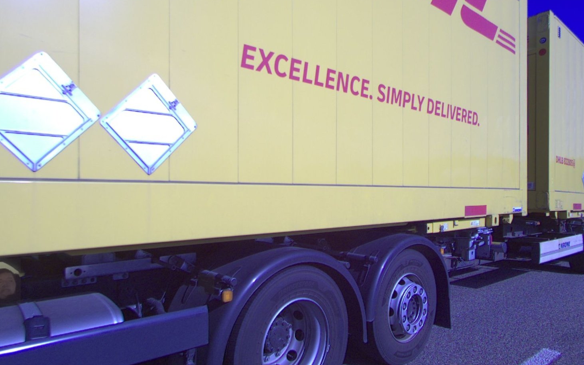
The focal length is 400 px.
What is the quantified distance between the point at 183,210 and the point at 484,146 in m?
3.48

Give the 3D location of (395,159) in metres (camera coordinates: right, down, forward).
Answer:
(0.84, -0.18, 3.20)

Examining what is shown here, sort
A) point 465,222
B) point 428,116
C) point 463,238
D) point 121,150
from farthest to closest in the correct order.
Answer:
1. point 463,238
2. point 465,222
3. point 428,116
4. point 121,150

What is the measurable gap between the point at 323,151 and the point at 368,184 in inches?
19.7

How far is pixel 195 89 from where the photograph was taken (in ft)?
6.75

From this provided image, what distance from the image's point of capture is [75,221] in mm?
1681

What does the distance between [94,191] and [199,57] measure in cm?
84

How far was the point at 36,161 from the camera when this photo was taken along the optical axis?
1579 mm

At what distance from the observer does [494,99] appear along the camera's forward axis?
4.43 meters

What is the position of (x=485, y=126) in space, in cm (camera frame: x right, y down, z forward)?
(205, -58, 423)

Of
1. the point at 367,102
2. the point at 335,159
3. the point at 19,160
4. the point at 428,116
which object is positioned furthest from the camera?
the point at 428,116

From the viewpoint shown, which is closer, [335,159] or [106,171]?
[106,171]

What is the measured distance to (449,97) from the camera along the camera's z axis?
377 centimetres

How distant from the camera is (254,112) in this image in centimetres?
231

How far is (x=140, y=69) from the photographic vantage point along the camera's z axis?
6.19ft

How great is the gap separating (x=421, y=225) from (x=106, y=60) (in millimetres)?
2977

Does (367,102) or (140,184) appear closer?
(140,184)

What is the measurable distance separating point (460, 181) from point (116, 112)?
324 cm

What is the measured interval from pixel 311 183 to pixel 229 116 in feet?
2.33

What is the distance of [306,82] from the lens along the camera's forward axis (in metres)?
2.57

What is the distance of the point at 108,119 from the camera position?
176 cm

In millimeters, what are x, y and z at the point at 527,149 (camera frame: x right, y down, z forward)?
(2992, -408, 5065)

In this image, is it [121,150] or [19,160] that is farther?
[121,150]
